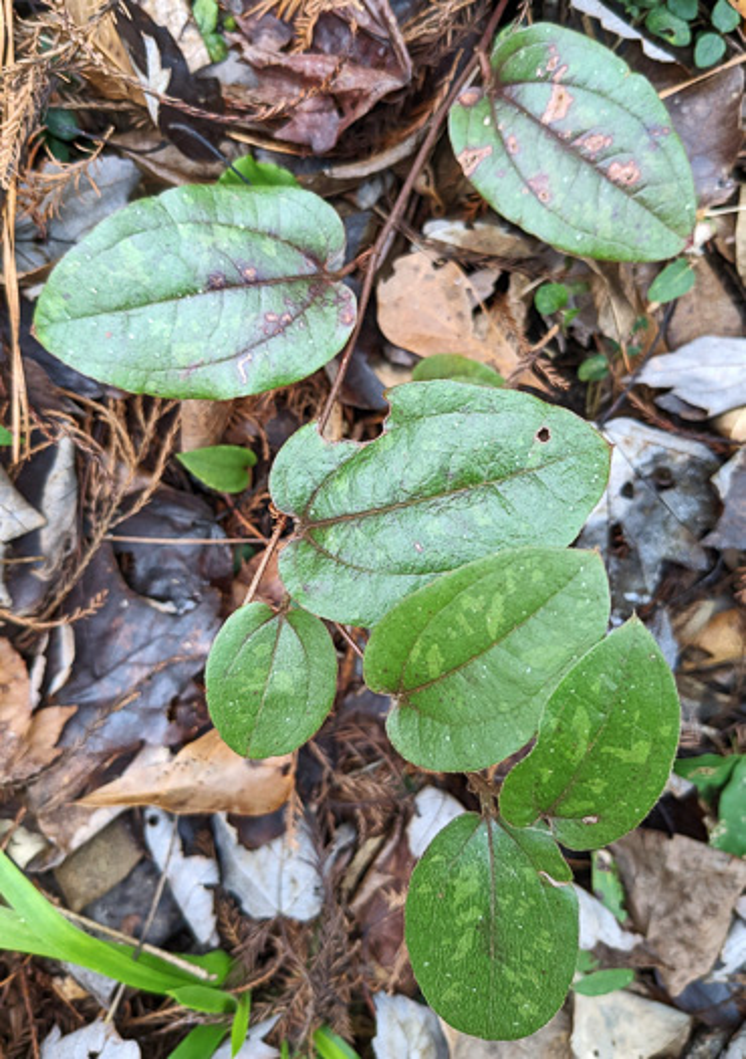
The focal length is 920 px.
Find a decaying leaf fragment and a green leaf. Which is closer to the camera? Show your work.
Decaying leaf fragment: pixel (200, 781), depth ≈ 26.1 cm
Green leaf: pixel (432, 495), depth ≈ 19.4 cm
Comparison: 19.4 < 26.1
Closer: green leaf
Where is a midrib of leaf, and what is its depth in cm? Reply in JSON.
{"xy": [206, 295], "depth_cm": 21.2}
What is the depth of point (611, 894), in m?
0.268
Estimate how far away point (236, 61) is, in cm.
23.6
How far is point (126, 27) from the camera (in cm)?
23.2
